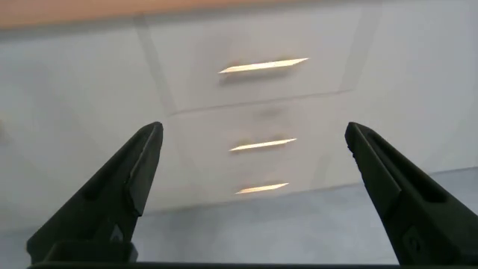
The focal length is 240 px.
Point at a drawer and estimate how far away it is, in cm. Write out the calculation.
Pixel: (205, 42)
Opposite edges: (159, 64), (350, 47)
Span in pixels = sqrt((350 - 159)^2 + (64 - 47)^2) = 192 px
Physical span: about 37.3 cm
Depth = focal length * physical span / span in pixels = 240 * 37.3 / 192 = 46.6 cm
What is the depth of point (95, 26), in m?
0.38
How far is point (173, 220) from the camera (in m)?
0.92
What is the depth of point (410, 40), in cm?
49.5
